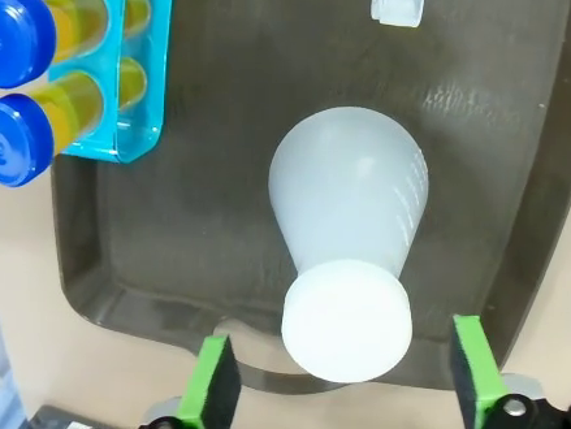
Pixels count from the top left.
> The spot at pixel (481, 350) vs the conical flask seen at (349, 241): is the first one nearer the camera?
yes
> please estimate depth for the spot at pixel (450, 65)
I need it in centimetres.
approx. 22.6 centimeters
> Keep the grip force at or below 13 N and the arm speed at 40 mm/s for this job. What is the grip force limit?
The grip force limit is 13 N.
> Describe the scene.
A pale, translucent flask-shaped container with a white top is in a dark tray on a beige surface. At the upper left, a light blue rack holds tubes of yellow liquid with blue caps. Two green and black gripper fingers are spread apart at the bottom of the view.
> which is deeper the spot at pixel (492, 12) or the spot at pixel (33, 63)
the spot at pixel (492, 12)
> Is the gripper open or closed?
It is open
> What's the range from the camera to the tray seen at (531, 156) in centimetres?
approx. 23.8 centimeters
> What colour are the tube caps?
Blue
